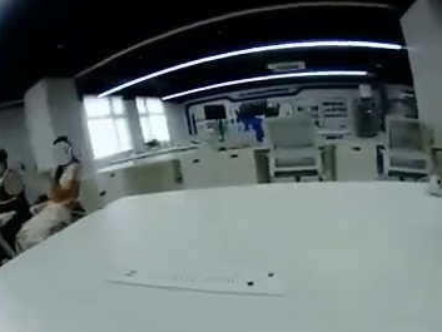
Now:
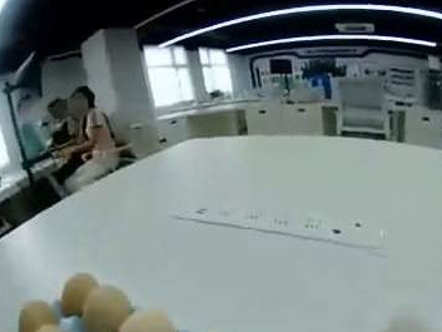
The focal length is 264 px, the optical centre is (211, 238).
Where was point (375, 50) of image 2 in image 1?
[306, 87]
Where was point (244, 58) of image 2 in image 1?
[180, 105]
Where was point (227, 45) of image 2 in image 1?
[163, 93]
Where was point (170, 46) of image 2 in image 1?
[109, 96]
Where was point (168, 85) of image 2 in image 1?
[107, 137]
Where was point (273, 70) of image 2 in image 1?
[208, 116]
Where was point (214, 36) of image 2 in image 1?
[152, 85]
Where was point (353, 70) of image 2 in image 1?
[286, 109]
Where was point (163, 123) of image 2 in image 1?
[102, 176]
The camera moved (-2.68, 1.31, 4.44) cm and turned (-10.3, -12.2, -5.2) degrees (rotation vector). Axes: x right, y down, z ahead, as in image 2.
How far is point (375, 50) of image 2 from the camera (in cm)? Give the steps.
In image 1: (306, 87)
Lens distortion: too large to triangulate
Depth: about 450.9 cm
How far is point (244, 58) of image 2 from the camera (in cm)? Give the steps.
In image 1: (180, 105)
Lens distortion: too large to triangulate
Depth: about 604.4 cm
